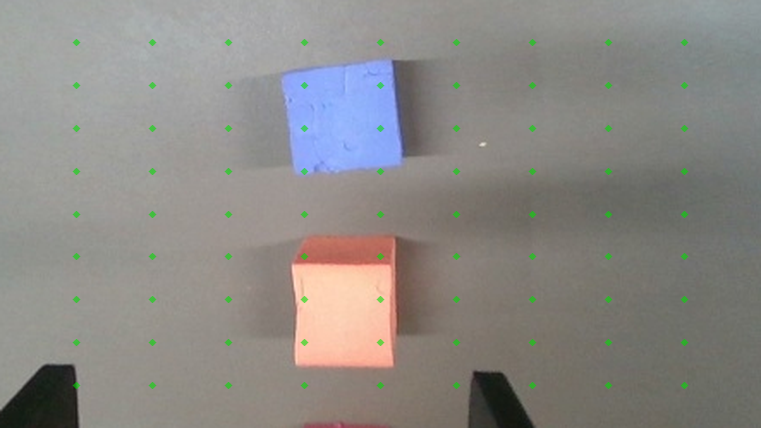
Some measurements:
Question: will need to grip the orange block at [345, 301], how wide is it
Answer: I'd say 5.9 cm.

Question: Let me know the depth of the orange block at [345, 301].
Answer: Roughly 38.5 cm.

